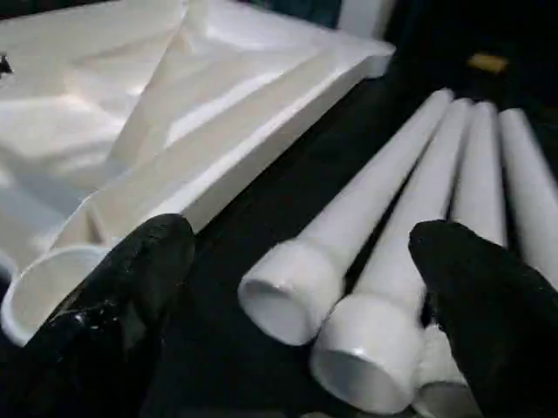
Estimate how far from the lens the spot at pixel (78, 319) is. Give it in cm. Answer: around 5.9 centimeters
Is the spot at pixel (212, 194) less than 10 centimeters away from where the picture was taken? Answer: no
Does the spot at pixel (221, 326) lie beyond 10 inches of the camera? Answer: no
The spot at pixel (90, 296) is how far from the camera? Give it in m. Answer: around 0.065 meters
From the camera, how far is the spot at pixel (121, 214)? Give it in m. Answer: around 0.222 meters
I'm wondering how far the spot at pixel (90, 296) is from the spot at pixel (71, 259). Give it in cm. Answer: around 12.9 centimeters
